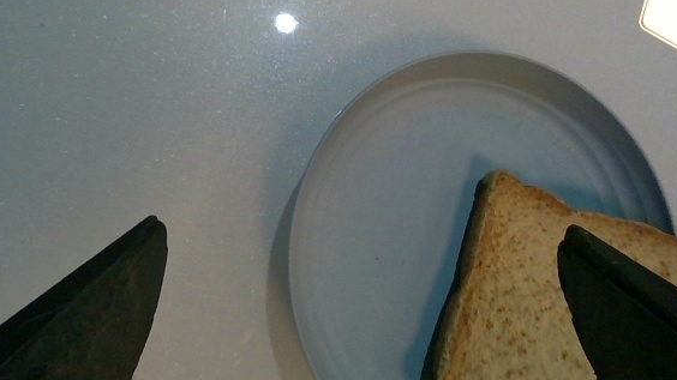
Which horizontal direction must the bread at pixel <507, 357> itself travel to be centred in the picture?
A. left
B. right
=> A. left
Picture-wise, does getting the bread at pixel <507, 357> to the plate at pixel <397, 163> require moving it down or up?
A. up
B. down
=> A. up
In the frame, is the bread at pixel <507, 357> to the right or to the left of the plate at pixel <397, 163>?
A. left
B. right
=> B. right
